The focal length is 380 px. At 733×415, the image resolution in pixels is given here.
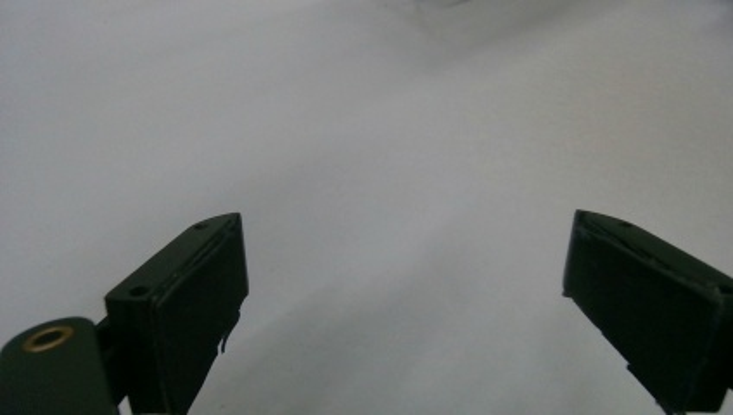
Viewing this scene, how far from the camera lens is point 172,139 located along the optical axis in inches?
7.00

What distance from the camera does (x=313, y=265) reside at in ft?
0.47

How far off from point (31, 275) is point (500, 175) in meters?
0.19

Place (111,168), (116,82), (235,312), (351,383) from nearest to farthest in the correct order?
(235,312), (351,383), (111,168), (116,82)

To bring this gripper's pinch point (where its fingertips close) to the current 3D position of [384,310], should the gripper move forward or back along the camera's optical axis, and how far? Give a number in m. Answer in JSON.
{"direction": "forward", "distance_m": 0.021}

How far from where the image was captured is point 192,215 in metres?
0.15

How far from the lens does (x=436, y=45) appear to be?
24.1 cm

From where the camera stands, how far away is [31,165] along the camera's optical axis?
0.16 meters

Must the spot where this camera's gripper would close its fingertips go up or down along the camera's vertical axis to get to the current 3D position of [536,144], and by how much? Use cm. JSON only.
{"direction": "up", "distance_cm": 4.0}

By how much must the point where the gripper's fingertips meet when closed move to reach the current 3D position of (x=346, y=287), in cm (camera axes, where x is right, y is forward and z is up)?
(-1.7, 2.5, -2.2)

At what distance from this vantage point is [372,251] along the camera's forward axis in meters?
0.15

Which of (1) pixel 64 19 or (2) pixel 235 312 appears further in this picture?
(1) pixel 64 19

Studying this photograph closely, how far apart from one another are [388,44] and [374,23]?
26 mm

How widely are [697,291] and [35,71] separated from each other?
286 mm

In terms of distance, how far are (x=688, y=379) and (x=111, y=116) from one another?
0.23 m

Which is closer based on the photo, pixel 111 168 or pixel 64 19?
pixel 111 168

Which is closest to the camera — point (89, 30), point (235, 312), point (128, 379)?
point (128, 379)

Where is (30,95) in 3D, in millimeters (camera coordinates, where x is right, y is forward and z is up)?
(-171, 190, 57)

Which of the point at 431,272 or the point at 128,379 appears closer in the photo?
the point at 128,379

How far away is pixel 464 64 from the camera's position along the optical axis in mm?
230

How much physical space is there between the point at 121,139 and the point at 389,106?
5.22 inches

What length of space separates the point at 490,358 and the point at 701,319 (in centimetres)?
7.5

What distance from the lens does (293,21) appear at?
9.78 inches

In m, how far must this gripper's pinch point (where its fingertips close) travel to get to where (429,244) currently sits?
0.04

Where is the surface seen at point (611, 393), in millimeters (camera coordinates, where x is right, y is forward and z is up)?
(80, 121, -61)

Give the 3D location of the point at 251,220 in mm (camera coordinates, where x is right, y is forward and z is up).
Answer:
(-47, 153, -5)

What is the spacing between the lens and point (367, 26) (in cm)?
25.0
